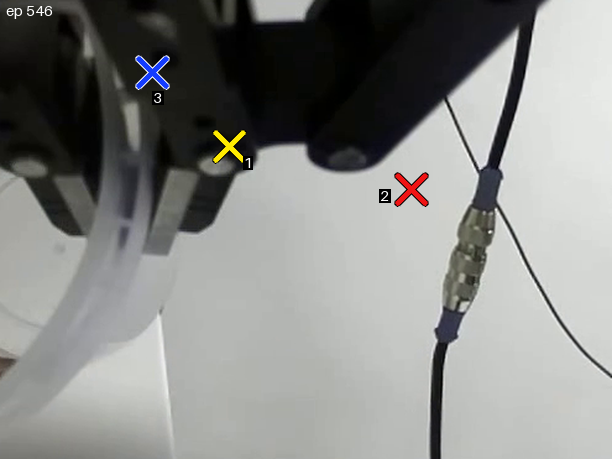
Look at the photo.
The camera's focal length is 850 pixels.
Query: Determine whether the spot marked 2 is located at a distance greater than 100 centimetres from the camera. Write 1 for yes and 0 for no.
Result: 1
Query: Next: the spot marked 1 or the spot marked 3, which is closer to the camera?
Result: the spot marked 3
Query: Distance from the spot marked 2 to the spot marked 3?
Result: 188.2 centimetres
